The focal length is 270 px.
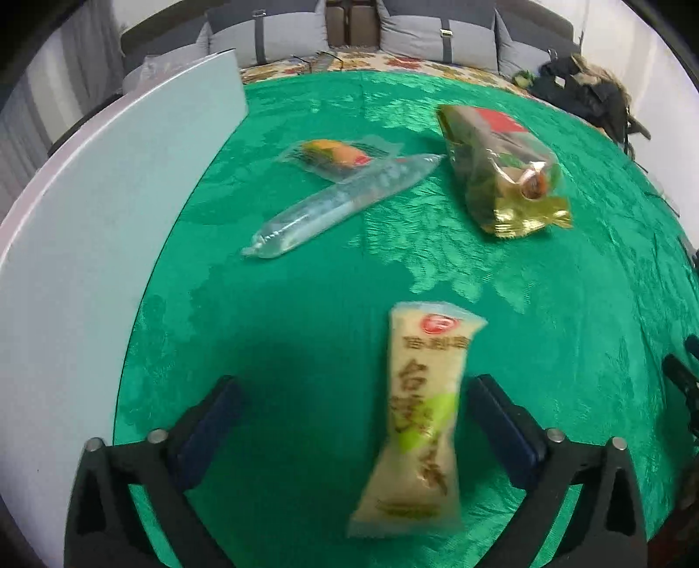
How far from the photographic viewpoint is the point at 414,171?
16.8cm

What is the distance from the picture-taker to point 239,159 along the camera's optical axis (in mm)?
208

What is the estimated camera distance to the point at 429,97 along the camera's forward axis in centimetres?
28.8

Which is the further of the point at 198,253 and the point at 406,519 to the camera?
the point at 198,253

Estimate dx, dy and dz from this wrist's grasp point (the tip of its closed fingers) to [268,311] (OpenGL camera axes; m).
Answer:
(-0.043, 0.029, -0.001)

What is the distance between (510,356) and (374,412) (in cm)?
7.2

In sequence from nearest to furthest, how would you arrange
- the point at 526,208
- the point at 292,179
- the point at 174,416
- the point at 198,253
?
1. the point at 174,416
2. the point at 526,208
3. the point at 198,253
4. the point at 292,179

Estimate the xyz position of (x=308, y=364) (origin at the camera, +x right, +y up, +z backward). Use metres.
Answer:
(-0.020, -0.029, -0.118)

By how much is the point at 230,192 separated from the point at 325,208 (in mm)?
94

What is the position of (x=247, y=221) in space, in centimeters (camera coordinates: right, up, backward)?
(-7.0, 5.3, -16.5)

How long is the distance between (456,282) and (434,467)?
9.5cm

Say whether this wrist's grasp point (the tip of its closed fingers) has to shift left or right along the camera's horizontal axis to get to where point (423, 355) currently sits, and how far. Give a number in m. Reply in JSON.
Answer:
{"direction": "right", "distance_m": 0.027}

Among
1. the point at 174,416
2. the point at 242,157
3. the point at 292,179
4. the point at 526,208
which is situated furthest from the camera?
the point at 242,157

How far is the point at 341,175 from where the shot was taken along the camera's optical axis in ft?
0.53

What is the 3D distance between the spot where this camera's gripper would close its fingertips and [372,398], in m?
0.02

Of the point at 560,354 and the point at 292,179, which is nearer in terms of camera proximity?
the point at 560,354

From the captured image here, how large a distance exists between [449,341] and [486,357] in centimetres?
3.2

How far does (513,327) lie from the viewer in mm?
124

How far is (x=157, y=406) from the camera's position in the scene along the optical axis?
105 millimetres

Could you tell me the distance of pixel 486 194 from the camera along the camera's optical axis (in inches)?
5.49

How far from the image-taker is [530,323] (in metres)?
0.12

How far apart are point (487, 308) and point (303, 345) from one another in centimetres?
9.6

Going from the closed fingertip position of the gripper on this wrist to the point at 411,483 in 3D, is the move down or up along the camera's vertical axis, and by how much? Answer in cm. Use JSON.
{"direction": "down", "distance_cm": 2.7}

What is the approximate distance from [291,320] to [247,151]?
189 millimetres

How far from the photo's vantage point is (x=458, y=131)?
0.15m

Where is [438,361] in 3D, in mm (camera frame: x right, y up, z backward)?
(33, -23, -98)

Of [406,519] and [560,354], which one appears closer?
[406,519]
